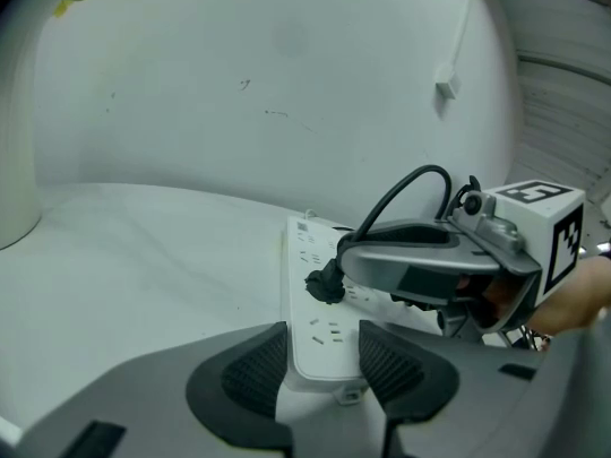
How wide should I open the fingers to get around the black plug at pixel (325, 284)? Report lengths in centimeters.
2.7 cm
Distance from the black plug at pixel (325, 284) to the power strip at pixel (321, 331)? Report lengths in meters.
0.033 m
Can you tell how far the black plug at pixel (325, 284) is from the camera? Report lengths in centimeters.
12.0 cm
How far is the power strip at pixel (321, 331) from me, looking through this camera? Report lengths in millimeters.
103 mm
